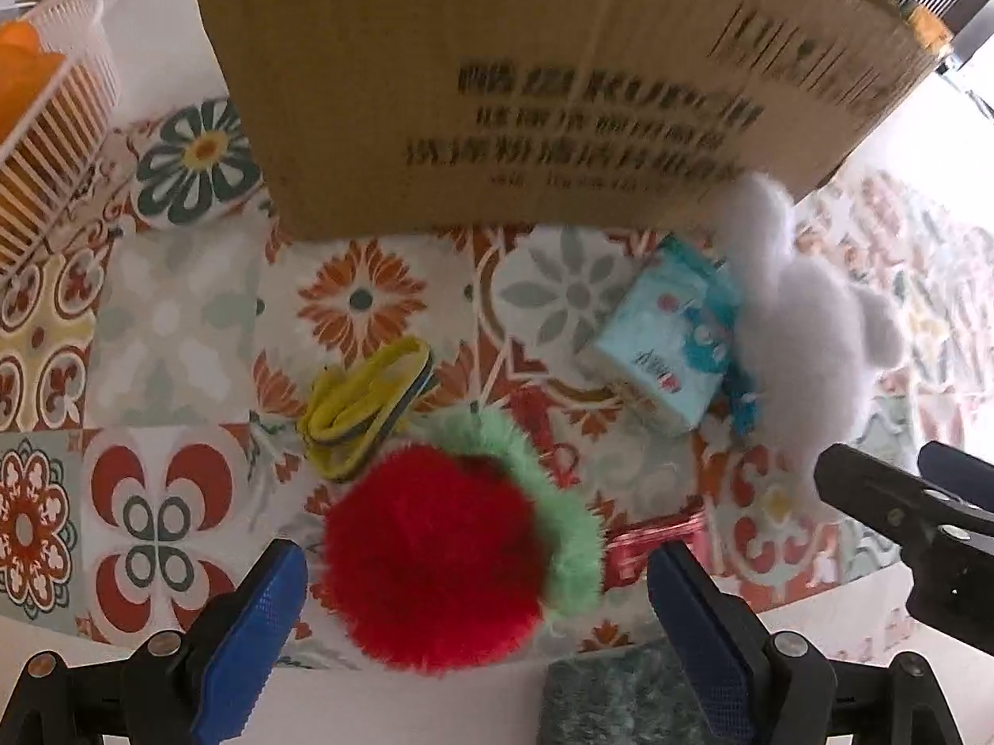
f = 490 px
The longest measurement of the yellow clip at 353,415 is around 2.2 inches.
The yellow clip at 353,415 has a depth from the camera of 6.5 inches.
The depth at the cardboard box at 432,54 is 4.0 inches.
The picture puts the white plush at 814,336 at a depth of 5.7 inches.
